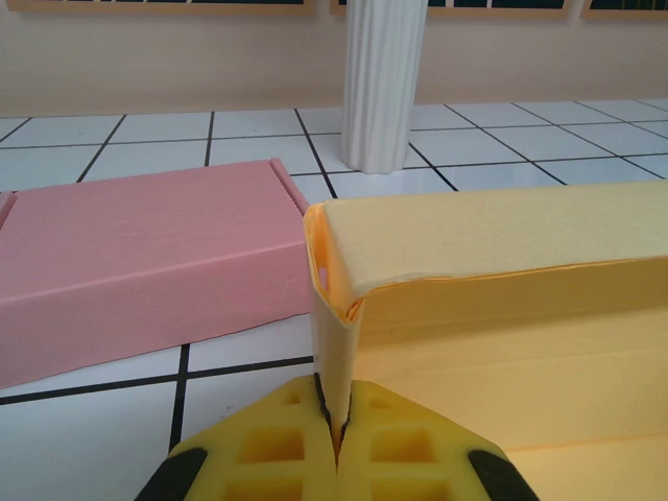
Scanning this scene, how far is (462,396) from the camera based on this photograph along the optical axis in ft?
0.414

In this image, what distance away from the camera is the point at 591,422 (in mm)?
146

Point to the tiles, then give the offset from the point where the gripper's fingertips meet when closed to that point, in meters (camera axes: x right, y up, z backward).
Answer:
(500,157), offset (0.162, 0.127, -0.304)

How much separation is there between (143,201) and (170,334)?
0.077 meters

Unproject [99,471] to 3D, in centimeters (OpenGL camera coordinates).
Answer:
(-8.1, -7.6, -14.2)

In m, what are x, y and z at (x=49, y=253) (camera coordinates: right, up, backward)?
(-0.123, 0.000, -0.178)

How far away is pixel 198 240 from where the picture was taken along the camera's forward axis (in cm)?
18.9

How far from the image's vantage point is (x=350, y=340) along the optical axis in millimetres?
67

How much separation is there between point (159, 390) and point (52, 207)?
116 mm

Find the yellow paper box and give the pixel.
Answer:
[500,303]

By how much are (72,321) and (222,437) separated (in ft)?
0.429

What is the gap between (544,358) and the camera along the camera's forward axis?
0.123 m

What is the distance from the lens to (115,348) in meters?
0.178

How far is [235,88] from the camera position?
52.2 centimetres

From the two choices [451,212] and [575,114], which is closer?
[451,212]

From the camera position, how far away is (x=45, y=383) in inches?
6.73

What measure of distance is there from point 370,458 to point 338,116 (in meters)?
0.470

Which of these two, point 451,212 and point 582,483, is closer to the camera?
point 451,212

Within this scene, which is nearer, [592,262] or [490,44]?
[592,262]
